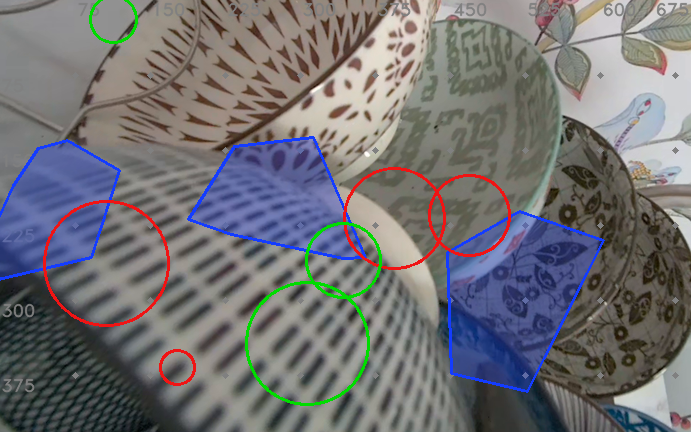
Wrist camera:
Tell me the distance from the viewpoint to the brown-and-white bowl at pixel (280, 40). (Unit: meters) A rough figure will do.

0.19

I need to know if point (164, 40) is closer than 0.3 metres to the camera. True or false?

true

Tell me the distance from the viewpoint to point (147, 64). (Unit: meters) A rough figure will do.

0.18

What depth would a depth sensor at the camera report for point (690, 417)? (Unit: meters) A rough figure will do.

0.59

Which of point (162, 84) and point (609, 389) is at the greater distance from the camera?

point (609, 389)

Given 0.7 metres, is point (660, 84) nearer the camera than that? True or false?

true

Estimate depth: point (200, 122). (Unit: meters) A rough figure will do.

0.18

